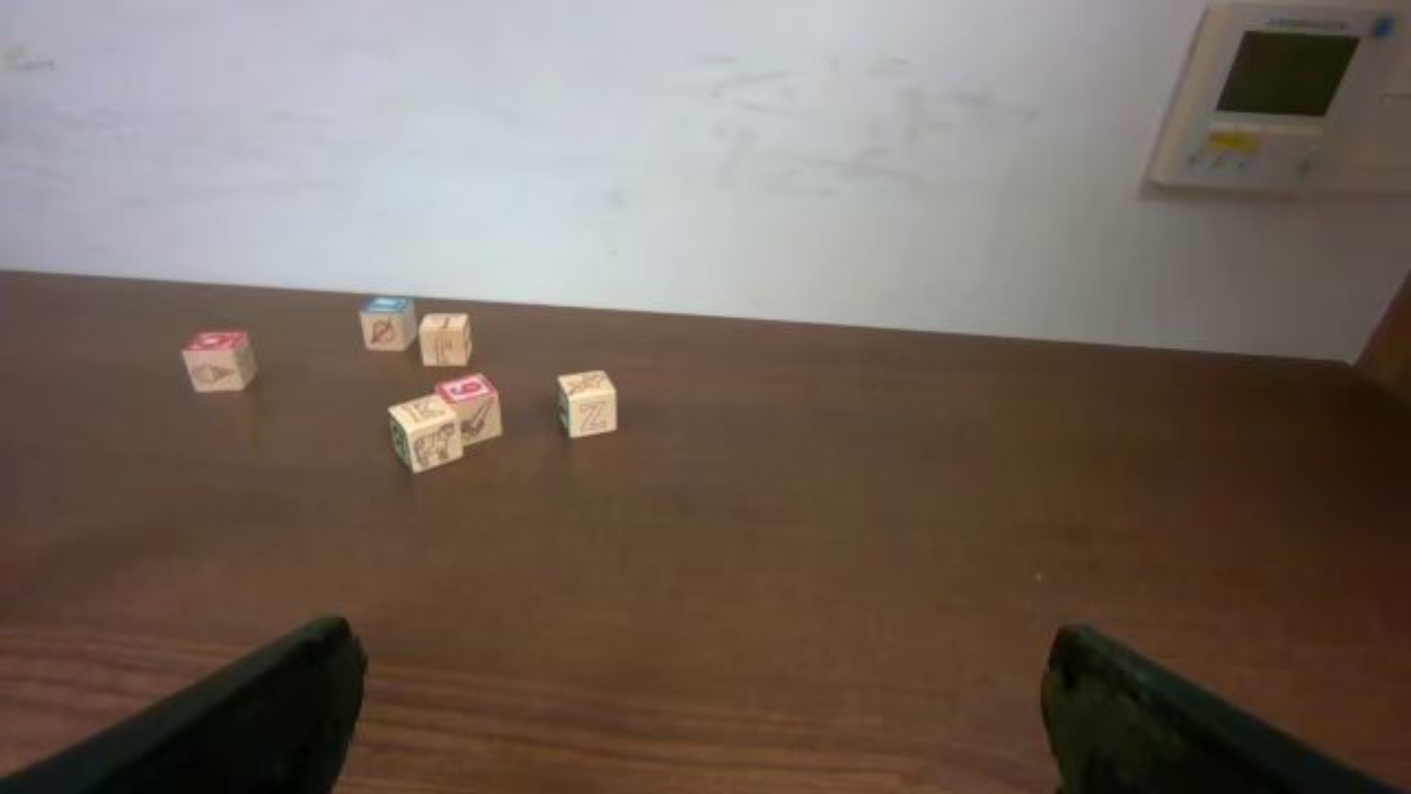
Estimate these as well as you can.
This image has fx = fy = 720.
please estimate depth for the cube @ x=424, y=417 410 mm
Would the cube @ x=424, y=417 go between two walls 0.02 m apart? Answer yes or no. No
